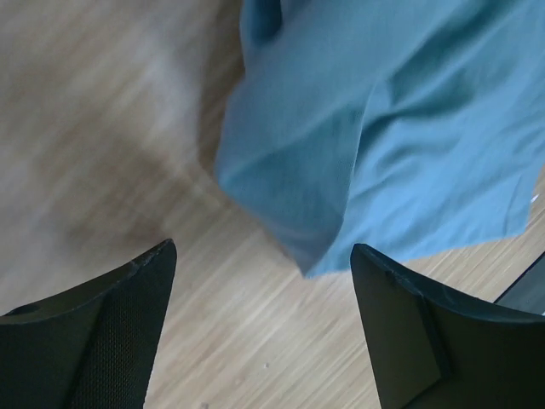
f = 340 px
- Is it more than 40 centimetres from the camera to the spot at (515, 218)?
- No
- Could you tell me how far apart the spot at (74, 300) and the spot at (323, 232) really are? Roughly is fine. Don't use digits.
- Nine centimetres
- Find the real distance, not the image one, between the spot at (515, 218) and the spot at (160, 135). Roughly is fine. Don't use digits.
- Twenty-eight centimetres
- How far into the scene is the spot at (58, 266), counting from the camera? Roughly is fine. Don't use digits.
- Thirteen centimetres
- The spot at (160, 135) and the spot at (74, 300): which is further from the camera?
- The spot at (160, 135)
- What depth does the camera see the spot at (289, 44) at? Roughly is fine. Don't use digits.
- Ten centimetres
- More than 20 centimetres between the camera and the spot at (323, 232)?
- No
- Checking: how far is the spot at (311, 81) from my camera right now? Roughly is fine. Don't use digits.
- Ten centimetres
